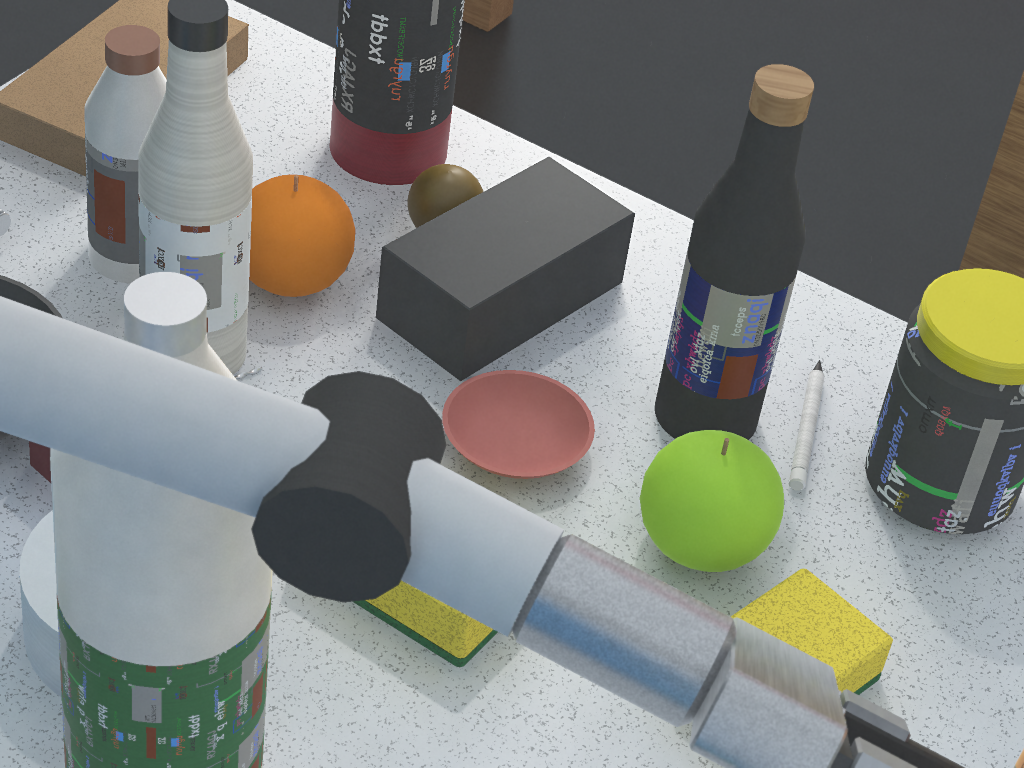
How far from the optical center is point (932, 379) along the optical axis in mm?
1121

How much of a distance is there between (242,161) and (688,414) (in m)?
0.284

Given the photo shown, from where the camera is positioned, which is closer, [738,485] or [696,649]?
[696,649]

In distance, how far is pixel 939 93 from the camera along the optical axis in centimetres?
304.6

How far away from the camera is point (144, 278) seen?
794 mm

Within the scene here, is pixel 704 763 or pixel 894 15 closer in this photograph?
pixel 704 763

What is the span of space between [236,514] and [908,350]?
45.1 cm

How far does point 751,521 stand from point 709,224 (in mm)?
157

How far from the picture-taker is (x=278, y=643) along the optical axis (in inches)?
42.36

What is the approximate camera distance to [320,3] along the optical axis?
119.71 inches

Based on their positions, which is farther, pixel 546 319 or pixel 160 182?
pixel 546 319

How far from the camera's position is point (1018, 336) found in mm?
1117

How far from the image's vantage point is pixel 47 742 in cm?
101.6

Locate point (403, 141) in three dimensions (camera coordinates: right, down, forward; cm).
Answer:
(-6.7, -15.1, 133.9)

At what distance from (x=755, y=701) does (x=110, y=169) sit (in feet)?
2.209

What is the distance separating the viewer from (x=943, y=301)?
1.131 meters

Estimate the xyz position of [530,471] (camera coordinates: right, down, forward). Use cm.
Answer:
(1.0, 4.8, 117.9)
